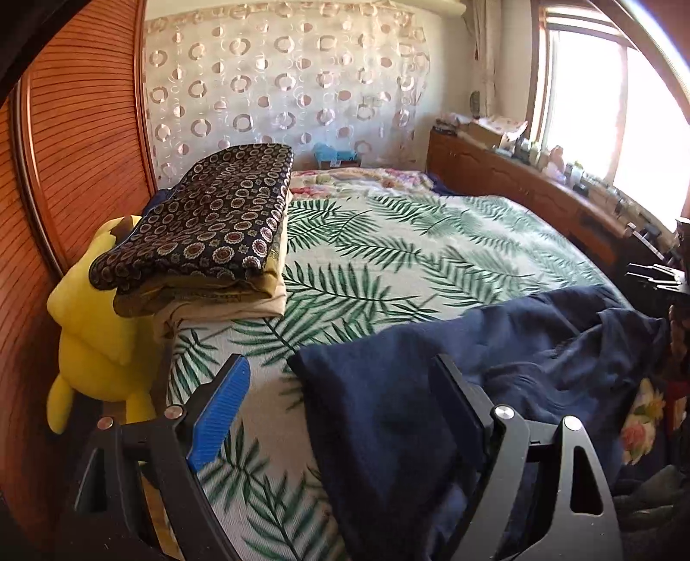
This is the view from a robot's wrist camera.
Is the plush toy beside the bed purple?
No, it's yellow.
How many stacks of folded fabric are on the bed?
One.
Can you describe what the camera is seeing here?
This is a bedroom with a large bed, where a dark navy garment is spread out near the gripper and some fabric is folded in a stack. A plush toy sits beside the bed near slatted wood panels. Light comes in from the right, above a long wooden cabinet crowded with small items.
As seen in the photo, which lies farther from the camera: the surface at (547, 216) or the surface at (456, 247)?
the surface at (547, 216)
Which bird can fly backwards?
The hummingbird.
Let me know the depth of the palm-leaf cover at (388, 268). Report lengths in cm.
29.7 centimeters
